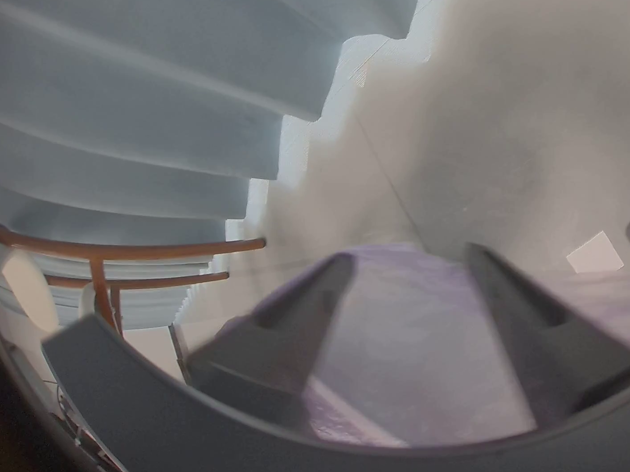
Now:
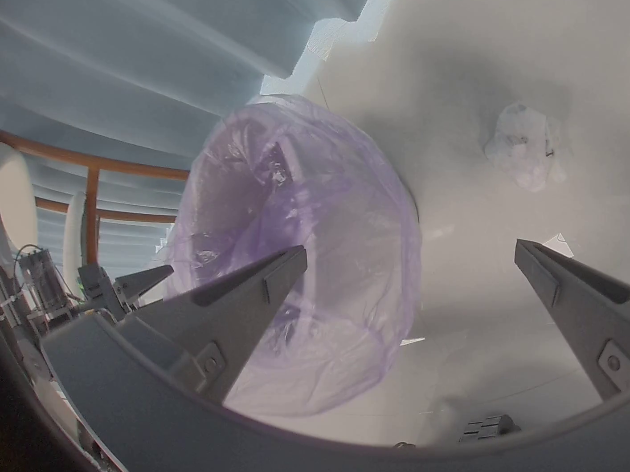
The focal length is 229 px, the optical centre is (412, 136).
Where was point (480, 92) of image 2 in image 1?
[613, 148]
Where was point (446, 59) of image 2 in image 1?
[557, 97]
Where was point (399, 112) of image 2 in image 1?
[497, 179]
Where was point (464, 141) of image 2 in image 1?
[595, 220]
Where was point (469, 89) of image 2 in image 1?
[597, 144]
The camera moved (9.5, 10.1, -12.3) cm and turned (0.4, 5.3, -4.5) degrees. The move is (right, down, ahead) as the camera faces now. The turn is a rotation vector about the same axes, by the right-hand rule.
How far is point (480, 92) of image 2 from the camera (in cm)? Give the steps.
Match in image 1: (613, 148)
Lens distortion: too large to triangulate
Depth by eye ≈ 34.6 cm
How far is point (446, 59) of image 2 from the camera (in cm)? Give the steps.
Match in image 1: (557, 97)
Lens distortion: too large to triangulate
Depth by eye ≈ 38.3 cm
